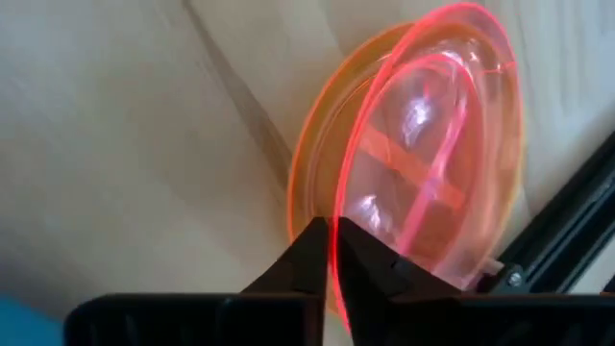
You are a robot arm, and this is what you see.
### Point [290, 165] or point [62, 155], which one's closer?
Point [62, 155]

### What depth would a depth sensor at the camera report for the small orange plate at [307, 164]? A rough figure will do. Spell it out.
Fourteen centimetres

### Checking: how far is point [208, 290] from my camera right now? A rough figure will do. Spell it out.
Fourteen centimetres

